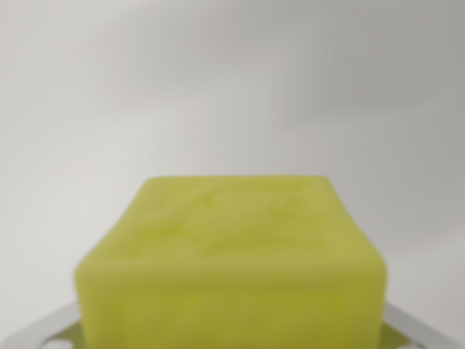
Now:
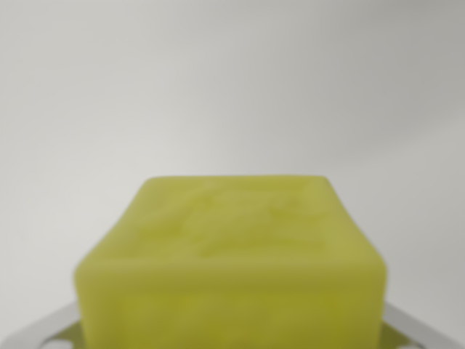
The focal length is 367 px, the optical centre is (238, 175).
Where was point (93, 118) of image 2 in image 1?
[5, 149]
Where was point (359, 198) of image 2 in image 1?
[419, 267]
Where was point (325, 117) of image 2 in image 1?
[371, 147]
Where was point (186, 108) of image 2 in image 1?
[152, 134]
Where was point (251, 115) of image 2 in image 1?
[255, 145]
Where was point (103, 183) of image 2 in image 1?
[28, 247]
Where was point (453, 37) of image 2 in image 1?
out of view
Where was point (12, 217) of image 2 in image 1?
out of view
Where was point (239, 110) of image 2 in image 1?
[236, 136]
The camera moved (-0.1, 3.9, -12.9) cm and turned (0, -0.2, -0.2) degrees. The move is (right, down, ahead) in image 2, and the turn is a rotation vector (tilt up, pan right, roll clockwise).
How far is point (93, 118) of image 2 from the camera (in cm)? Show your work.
Match in image 1: (5, 149)
Lens distortion: small
Without the rotation = (5, 149) rotated by (0, 0.2, 0.2) degrees = (7, 148)
Shift in x = 7 - 93 = -86 px
Pixels from centre = 7 - 238 = -231 px
Depth = (focal length * move right - pixels from centre * move ahead) / shift = (367 * (-0.1) - (-231) * (-12.9)) / (-86) = (-36.7 - 2979.9) / (-86) = -3016.6 / (-86) = 35.1 cm
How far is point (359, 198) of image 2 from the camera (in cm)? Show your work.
Match in image 1: (419, 267)
Lens distortion: small
Without the rotation = (419, 267) rotated by (0, 0.2, 0.2) degrees = (420, 268)
Shift in y = 268 - 198 = 70 px
Pixels from centre = 268 - 175 = 93 px
Depth = (focal length * move down - pixels from centre * move ahead) / shift = (367 * 3.9 - 93 * (-12.9)) / 70 = (1431.3 - (-1199.7)) / 70 = 2631 / 70 = 37.6 cm
